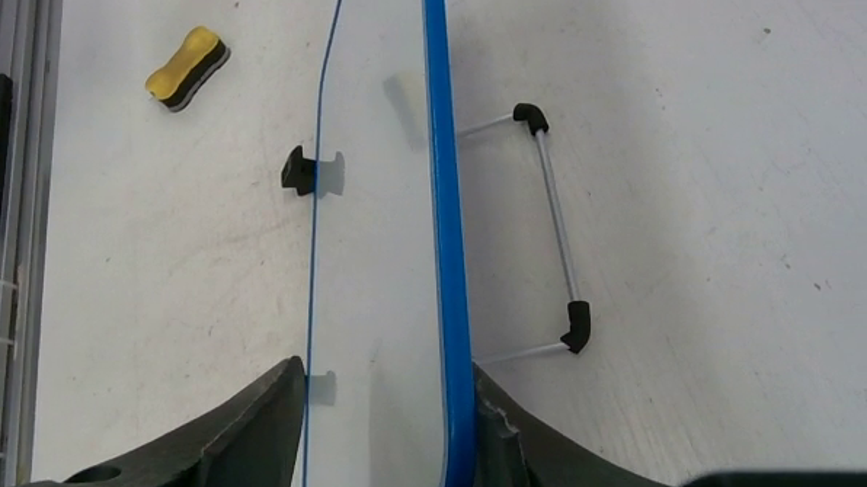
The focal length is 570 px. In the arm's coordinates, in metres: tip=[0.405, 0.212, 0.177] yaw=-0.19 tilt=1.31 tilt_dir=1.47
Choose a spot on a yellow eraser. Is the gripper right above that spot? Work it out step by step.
Yellow eraser: pixel (202, 54)
Going straight down, the gripper lands at: (397, 390)
Error right in the image ~ -0.213 m
Error up in the image ~ 0.333 m
Image right, in the arm's axes = (cos(yaw), sin(yaw)) = (cos(-0.19), sin(-0.19)) = (0.982, -0.189)
Image up, in the arm's axes = (-sin(yaw), cos(yaw)) = (0.189, 0.982)
Move = error right * image right + error up * image up = -0.213 * (0.982, -0.189) + 0.333 * (0.189, 0.982) = (-0.146, 0.367) m
Target = tip + move = (0.405, 0.212) + (-0.146, 0.367) = (0.259, 0.579) m
Distance to move = sqrt((-0.146)**2 + 0.367**2) = 0.395 m
Lined up (within 0.02 m)? 0.395 >= 0.02, so no
